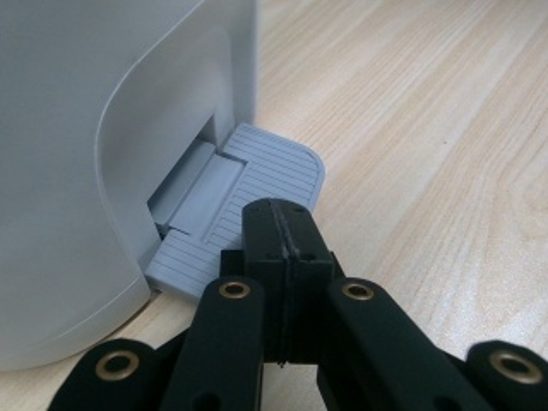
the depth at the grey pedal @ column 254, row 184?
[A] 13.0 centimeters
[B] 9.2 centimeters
A

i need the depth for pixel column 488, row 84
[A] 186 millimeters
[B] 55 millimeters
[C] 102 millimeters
A

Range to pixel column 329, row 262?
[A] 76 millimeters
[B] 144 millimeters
A

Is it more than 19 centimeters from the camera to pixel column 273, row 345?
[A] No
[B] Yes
A

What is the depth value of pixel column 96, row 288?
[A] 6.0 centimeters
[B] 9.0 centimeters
B

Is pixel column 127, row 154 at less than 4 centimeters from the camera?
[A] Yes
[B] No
B

